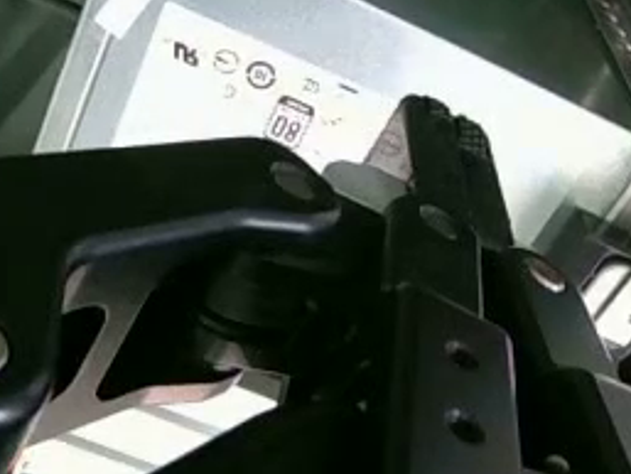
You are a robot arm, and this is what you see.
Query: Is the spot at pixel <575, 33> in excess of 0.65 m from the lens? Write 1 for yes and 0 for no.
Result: 0
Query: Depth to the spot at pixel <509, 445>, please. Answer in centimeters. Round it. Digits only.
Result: 8
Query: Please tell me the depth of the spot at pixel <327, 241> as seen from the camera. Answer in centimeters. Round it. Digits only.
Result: 11
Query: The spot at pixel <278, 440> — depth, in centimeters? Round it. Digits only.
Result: 8
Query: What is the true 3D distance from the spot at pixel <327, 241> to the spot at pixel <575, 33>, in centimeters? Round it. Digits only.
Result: 18
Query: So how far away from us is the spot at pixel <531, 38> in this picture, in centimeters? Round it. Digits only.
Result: 24
